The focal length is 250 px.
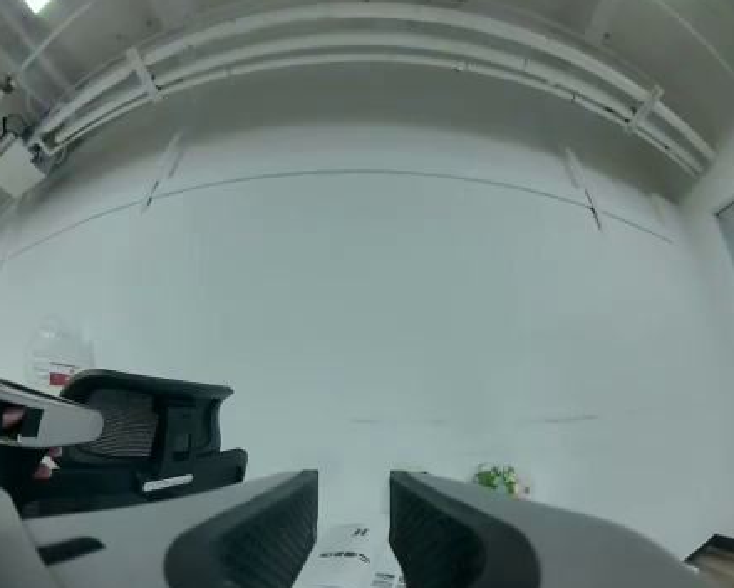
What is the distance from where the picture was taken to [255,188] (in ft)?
3.901

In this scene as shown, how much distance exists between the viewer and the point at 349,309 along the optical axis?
0.924 m

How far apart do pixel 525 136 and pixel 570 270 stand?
1.049m

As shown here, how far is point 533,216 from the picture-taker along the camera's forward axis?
1.152 meters

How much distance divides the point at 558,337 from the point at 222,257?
1.452 metres

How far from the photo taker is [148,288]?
960 mm

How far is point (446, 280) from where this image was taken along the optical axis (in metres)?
0.983

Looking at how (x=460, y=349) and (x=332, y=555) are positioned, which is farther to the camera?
(x=460, y=349)

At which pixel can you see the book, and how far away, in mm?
[354,565], 330 mm

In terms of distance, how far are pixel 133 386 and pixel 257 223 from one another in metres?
0.954

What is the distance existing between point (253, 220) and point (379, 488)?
3.939 feet

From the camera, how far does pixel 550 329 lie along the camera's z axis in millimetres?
912

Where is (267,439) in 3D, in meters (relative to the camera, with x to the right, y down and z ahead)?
(-0.336, 0.484, 0.720)

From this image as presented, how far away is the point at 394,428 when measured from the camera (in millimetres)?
751

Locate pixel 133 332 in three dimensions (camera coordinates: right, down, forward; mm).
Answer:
(-1048, 128, 869)

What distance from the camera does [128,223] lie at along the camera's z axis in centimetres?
114.3

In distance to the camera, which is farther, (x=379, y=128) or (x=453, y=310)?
(x=379, y=128)
